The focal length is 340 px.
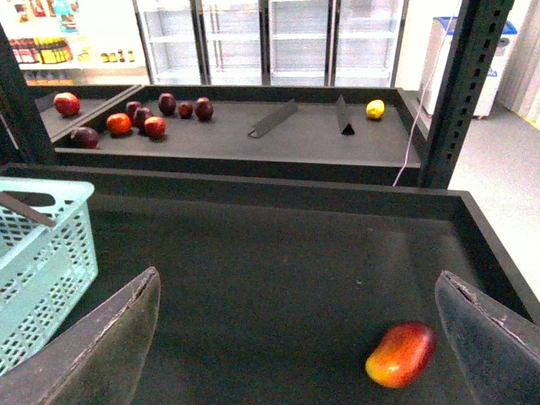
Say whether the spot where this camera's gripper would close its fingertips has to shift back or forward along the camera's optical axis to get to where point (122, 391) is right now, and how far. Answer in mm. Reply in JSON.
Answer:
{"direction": "back", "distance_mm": 20}

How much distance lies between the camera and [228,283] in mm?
630

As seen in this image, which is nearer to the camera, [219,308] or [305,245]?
[219,308]

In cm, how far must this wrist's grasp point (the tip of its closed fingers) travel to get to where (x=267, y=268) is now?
57.0

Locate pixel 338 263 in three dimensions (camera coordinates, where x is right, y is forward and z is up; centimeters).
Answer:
(13.7, 67.1, -11.4)

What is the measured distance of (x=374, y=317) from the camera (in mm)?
559

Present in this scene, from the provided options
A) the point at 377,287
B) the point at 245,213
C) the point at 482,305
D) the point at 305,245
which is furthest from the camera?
the point at 245,213

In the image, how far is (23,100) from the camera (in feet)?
2.834

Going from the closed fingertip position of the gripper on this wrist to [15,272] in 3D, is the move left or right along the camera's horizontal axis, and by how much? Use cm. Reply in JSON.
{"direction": "left", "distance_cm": 32.8}

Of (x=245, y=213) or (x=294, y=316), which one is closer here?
(x=294, y=316)

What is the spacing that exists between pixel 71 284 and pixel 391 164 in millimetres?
749

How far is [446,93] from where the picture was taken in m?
0.691

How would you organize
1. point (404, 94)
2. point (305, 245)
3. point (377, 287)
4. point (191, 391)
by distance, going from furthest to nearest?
point (404, 94) > point (305, 245) > point (377, 287) > point (191, 391)

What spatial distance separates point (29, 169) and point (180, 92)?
82.4cm

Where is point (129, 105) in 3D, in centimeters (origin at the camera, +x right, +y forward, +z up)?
(-56.0, 133.2, 40.1)

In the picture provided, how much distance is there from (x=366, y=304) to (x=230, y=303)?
0.779 feet

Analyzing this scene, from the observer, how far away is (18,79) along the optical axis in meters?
0.847

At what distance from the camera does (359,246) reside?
0.712 metres

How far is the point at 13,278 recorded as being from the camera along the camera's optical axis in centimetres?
42.5

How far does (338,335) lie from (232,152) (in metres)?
0.723

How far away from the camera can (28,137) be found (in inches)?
35.64

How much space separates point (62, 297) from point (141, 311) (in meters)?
0.558

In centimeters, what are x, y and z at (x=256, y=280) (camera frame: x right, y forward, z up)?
(-2.5, 63.6, -14.0)

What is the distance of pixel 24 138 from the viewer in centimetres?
90.2

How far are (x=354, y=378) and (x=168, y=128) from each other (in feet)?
3.673

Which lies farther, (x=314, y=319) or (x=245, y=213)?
(x=245, y=213)

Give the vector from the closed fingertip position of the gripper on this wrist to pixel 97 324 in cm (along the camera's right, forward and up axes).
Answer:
(-4.6, -2.8, -0.3)
